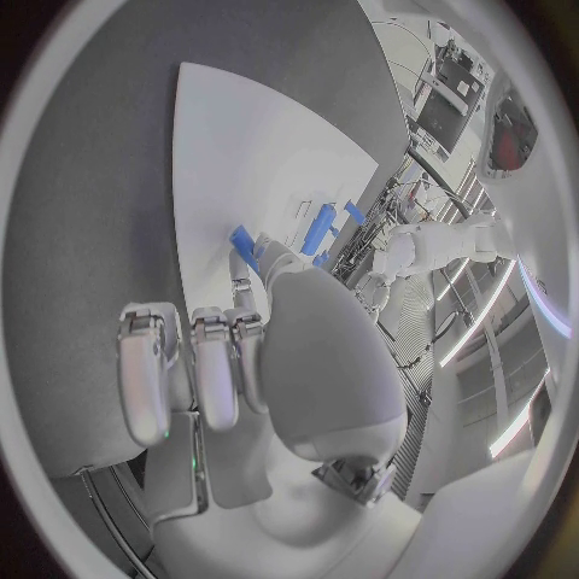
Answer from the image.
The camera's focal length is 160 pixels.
the spot at pixel (217,220) depth value: 109 millimeters
camera depth of the spot at pixel (262,151): 97 millimeters
the spot at pixel (326,249) depth estimate: 404 millimeters
camera range gap the spot at pixel (293,230) over the spot at pixel (168,212): 121 millimeters
